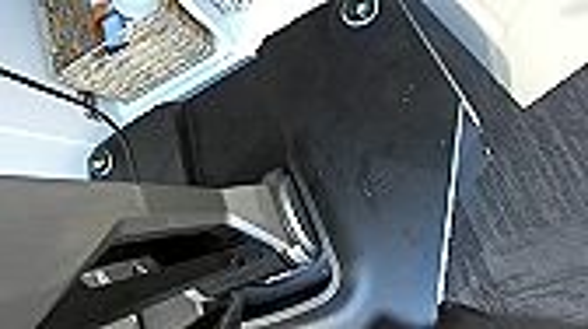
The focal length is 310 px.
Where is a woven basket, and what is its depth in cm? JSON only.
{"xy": [169, 40], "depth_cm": 66.9}
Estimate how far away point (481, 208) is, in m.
0.609
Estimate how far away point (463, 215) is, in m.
0.617
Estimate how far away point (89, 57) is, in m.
0.644
